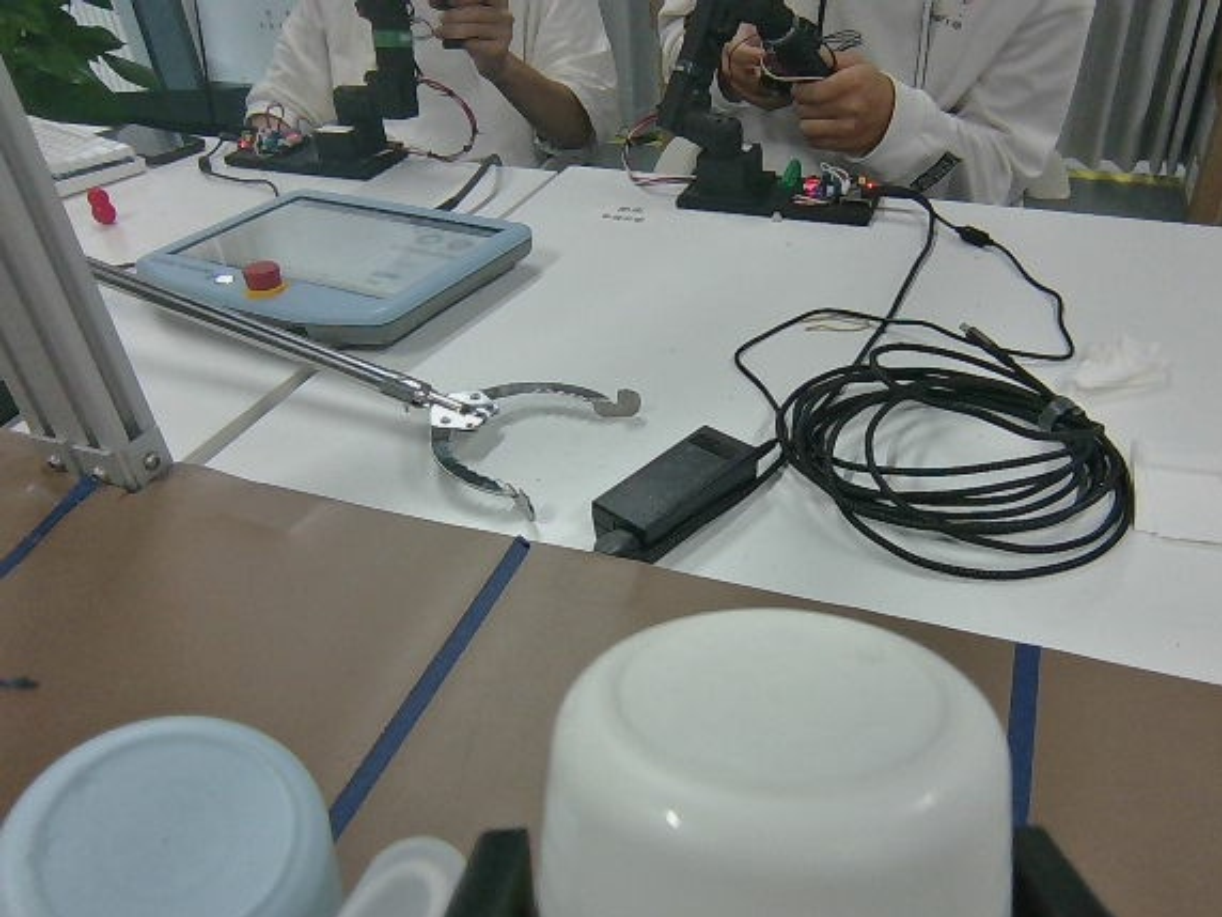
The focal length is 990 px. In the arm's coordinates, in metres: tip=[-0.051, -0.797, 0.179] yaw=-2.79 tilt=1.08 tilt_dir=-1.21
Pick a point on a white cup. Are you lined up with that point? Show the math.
White cup: at (776, 832)
Going straight down, the gripper lands at: (761, 870)
Offset right in the image ≈ -0.002 m
Offset up in the image ≈ -0.033 m (measured parallel to the ground, though from here the point appears above the landing spot)
Image right, in the arm's axes = (cos(yaw), sin(yaw)) = (cos(-2.79), sin(-2.79)) = (-0.939, -0.344)
Image up, in the arm's axes = (-sin(yaw), cos(yaw)) = (0.344, -0.939)
Move = offset right × image right + offset up × image up = -0.002 × (-0.939, -0.344) + (-0.033) × (0.344, -0.939) = (-0.009, 0.032) m
New position = tip + move = (-0.051, -0.797) + (-0.009, 0.032) = (-0.060, -0.765) m
Distance to move = √((-0.009)² + 0.032²) = 0.033 m
Lined up (within 0.02 m)? 0.033 ≥ 0.02, so no
